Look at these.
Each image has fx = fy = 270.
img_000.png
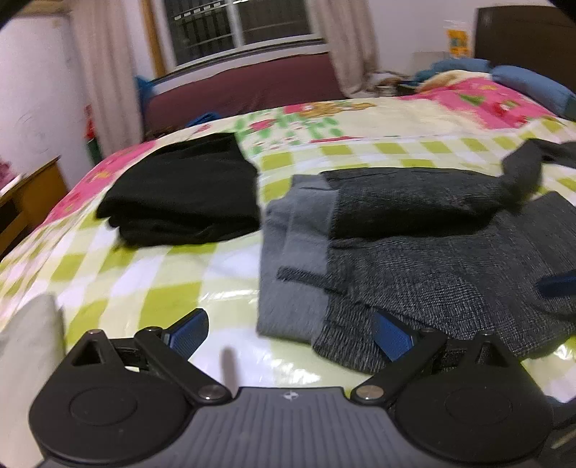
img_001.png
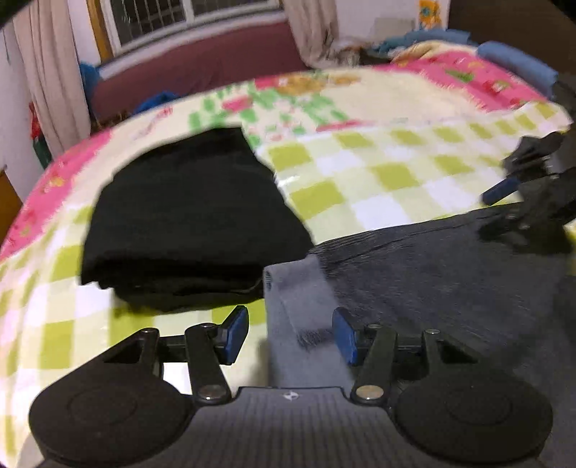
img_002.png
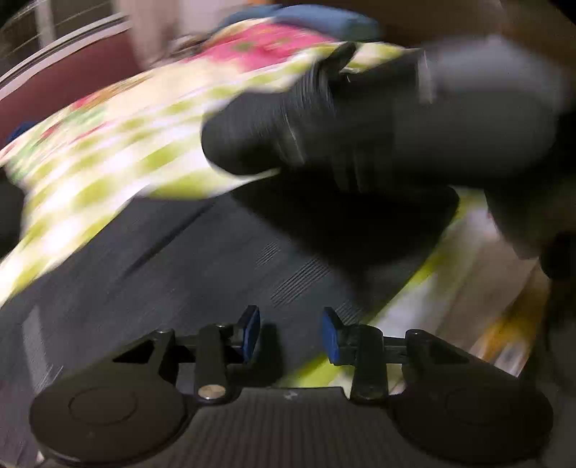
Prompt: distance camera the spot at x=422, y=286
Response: around 0.189 metres

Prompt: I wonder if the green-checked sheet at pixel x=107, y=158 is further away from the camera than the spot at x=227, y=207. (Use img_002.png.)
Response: yes

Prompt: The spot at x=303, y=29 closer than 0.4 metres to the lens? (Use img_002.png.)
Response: no

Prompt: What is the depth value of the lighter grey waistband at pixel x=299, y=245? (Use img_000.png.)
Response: around 0.239 metres

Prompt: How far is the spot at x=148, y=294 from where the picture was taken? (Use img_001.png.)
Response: around 0.203 metres

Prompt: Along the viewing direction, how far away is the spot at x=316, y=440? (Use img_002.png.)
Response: around 0.045 metres

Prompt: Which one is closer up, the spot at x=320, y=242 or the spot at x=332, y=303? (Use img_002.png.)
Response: the spot at x=332, y=303

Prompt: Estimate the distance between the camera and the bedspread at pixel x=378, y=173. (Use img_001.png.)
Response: around 0.329 metres

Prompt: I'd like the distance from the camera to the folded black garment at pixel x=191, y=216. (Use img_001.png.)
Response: around 0.225 metres

